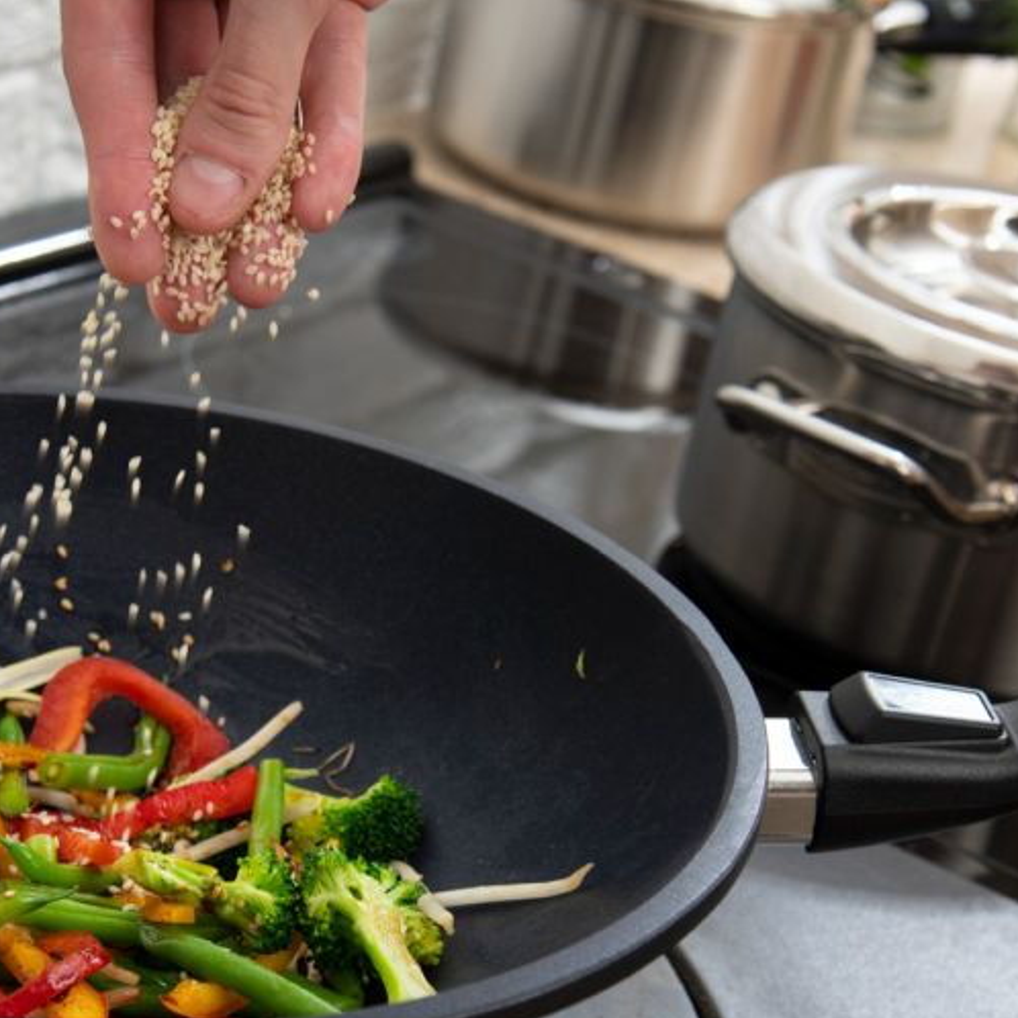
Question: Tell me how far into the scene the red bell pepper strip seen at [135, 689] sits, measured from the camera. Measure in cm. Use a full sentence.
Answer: From the lens, the red bell pepper strip seen at [135, 689] is about 88.3cm away.

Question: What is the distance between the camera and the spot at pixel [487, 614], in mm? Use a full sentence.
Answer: Measured from the camera, the spot at pixel [487, 614] is 878mm away.

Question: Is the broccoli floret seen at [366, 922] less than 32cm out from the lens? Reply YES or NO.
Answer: NO.

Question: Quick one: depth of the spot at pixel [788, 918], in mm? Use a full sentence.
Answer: The spot at pixel [788, 918] is at a depth of 905mm.

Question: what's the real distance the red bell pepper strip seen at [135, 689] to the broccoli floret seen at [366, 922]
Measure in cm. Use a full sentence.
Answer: The red bell pepper strip seen at [135, 689] and the broccoli floret seen at [366, 922] are 14.6cm apart.

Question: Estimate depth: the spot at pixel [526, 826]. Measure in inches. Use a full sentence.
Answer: Seen from the camera, the spot at pixel [526, 826] lies at a depth of 33.3in.

